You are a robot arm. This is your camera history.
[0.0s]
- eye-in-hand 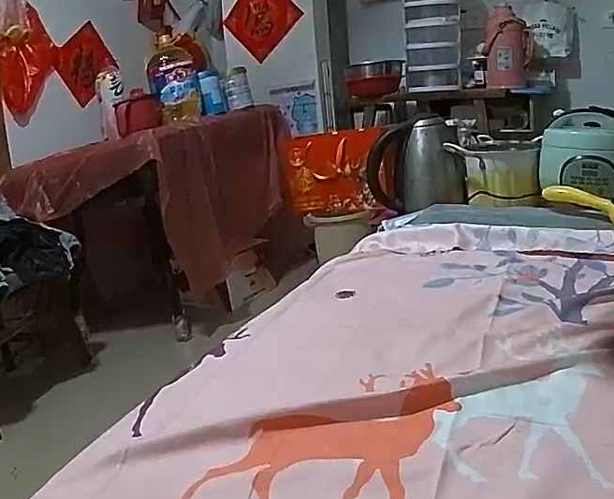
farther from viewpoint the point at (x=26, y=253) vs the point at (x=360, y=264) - the point at (x=26, y=253)
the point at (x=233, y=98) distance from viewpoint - 7.5 feet
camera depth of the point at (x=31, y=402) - 6.2 feet
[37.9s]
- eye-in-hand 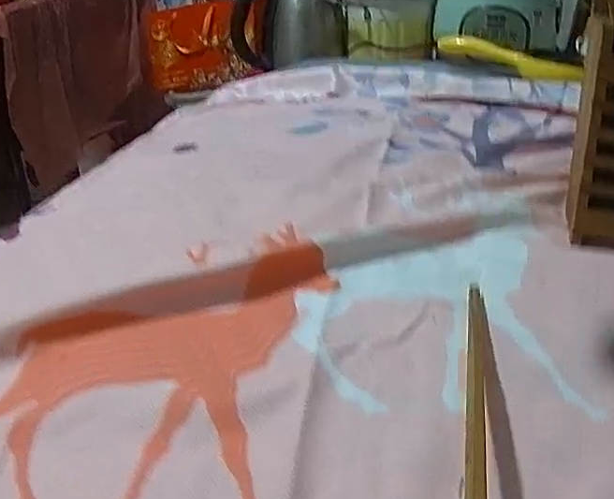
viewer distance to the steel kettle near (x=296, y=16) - 3.4 feet
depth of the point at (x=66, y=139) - 5.8 feet
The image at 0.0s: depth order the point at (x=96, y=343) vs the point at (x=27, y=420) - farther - the point at (x=96, y=343)
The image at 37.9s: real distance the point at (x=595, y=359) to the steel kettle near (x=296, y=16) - 3.1 feet
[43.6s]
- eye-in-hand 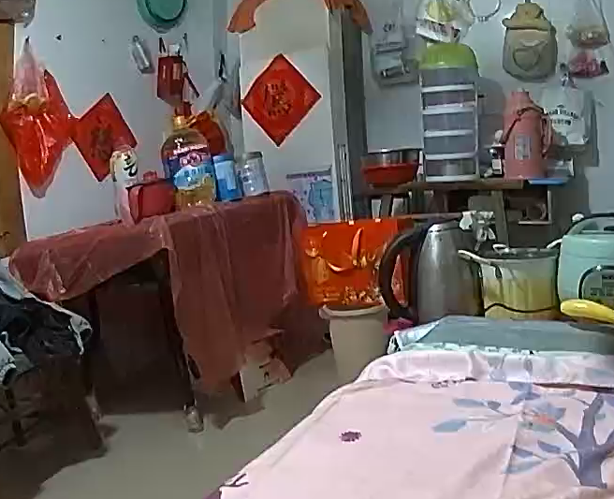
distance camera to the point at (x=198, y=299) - 6.2 feet
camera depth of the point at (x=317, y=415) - 2.3 feet
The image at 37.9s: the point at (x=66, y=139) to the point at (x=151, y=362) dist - 5.7 feet
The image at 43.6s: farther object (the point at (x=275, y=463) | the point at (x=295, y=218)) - the point at (x=295, y=218)
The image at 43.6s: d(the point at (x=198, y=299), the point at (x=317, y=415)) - 4.1 feet
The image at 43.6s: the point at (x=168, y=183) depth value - 6.2 feet
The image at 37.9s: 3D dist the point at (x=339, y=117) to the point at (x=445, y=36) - 1.6 feet
